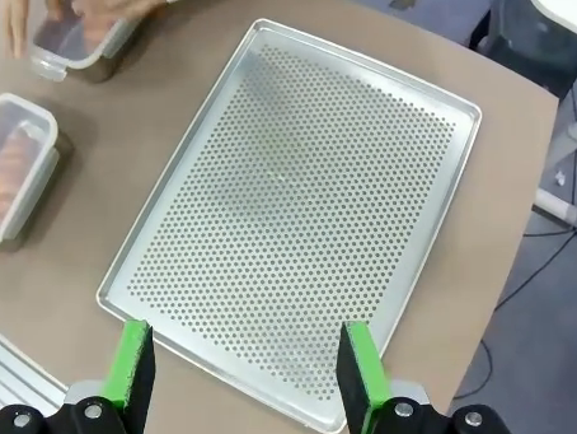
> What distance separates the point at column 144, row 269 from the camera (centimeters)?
50.1 cm
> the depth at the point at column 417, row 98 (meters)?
0.529 m
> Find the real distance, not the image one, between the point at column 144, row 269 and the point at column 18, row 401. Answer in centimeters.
37.0 cm
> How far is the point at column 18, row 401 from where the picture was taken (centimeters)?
60.6 cm
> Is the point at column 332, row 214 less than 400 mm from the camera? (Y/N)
N
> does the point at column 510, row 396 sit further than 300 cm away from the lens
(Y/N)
N
